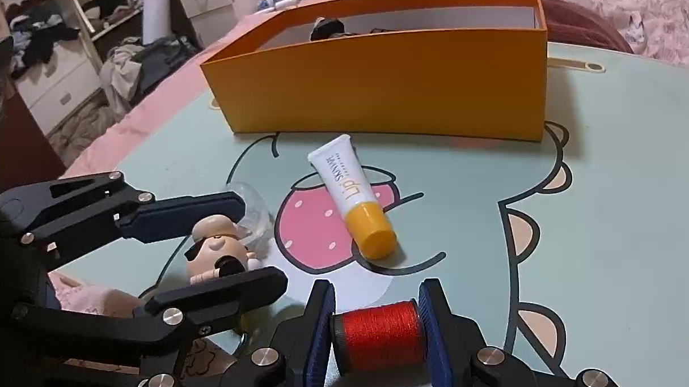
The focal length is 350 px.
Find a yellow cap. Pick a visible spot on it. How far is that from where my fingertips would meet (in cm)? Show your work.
Where the fingertips would meet: at (378, 297), depth ≈ 12.9 cm
Yellow cap: at (368, 225), depth ≈ 14.3 cm
Forward = object depth - fingertip depth = 14.3 - 12.9 = 1.4 cm
Right of the fingertips ≈ -0.4 cm
Down from the fingertips ≈ -2.6 cm
Total distance = √(forward² + right² + down²) = √(1.4² + (-0.4)² + (-2.6)²) = 3.0 cm
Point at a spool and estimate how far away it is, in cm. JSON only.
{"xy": [377, 338], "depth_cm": 10.0}
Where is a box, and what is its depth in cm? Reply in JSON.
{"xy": [456, 62], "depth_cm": 16.5}
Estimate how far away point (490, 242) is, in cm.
14.5
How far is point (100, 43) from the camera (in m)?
1.339
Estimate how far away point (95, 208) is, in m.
0.116
